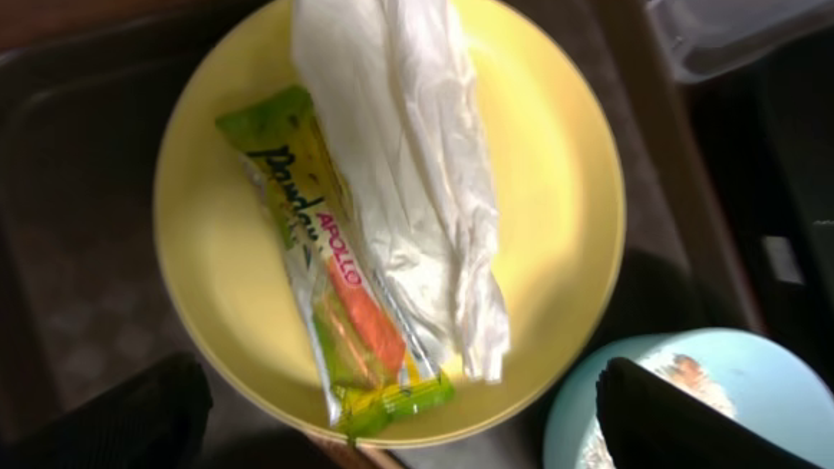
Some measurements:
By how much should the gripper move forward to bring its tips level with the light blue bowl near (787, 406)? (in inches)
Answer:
roughly 2.7 in
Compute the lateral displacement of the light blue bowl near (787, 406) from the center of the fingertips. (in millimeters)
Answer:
162 mm to the right
